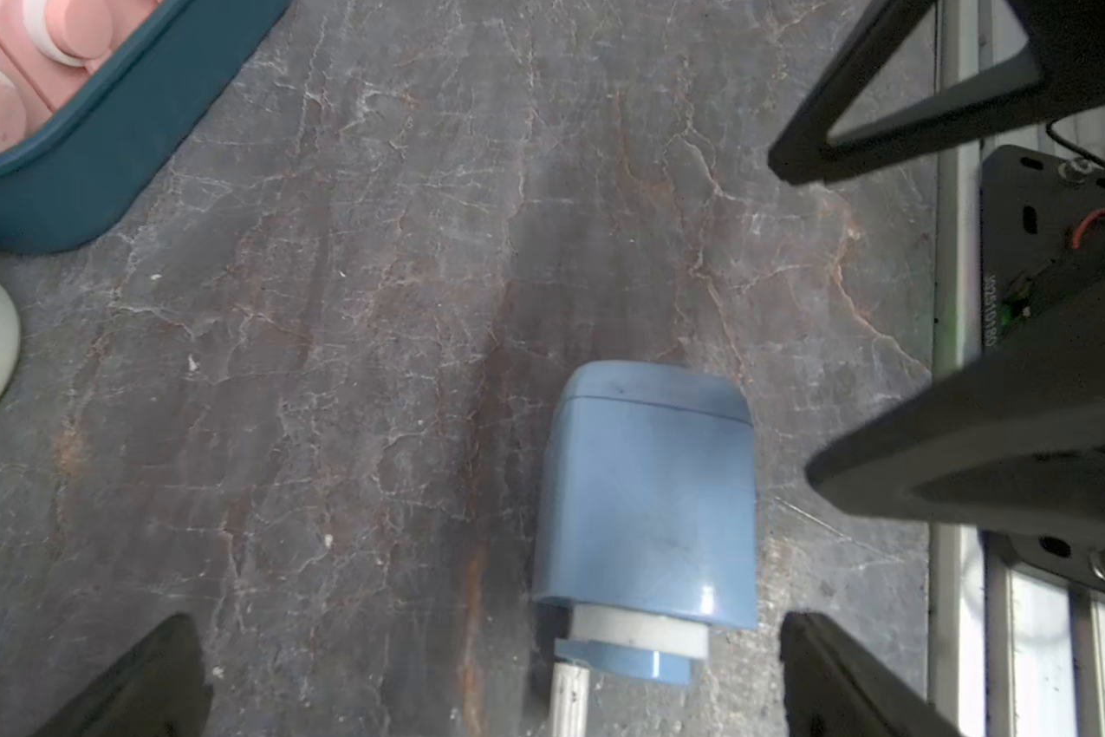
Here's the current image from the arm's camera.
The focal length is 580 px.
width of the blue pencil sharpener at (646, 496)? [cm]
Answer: It's about 5.5 centimetres across.
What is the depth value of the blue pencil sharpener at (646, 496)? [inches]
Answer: Estimated at 6.0 inches.
